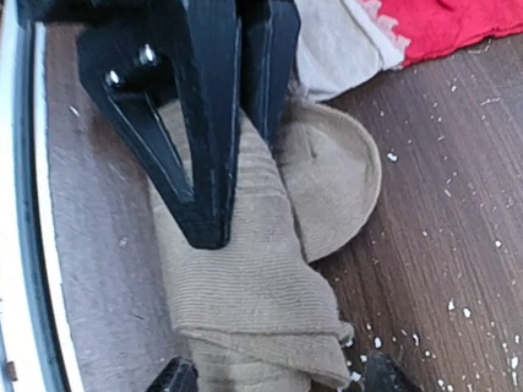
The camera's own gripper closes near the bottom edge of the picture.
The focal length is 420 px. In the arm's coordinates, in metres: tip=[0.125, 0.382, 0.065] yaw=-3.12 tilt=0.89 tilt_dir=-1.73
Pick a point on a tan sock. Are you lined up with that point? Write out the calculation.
Tan sock: pixel (327, 156)
Going straight down, the gripper lands at: (265, 373)
Offset right in the picture ~ 0.029 m
Offset up in the picture ~ 0.081 m
Picture right, in the arm's axes = (cos(yaw), sin(yaw)) = (cos(-3.12), sin(-3.12)) = (-1.000, -0.022)
Picture up, in the arm's axes = (-sin(yaw), cos(yaw)) = (0.022, -1.000)
Move = offset right * picture right + offset up * picture up = 0.029 * (-1.000, -0.022) + 0.081 * (0.022, -1.000) = (-0.027, -0.082) m
Goal = tip + move = (0.125, 0.382) + (-0.027, -0.082) = (0.098, 0.300) m
Length of the move = sqrt((-0.027)**2 + (-0.082)**2) = 0.086 m
Lined up (within 0.02 m)? 0.086 >= 0.02, so no
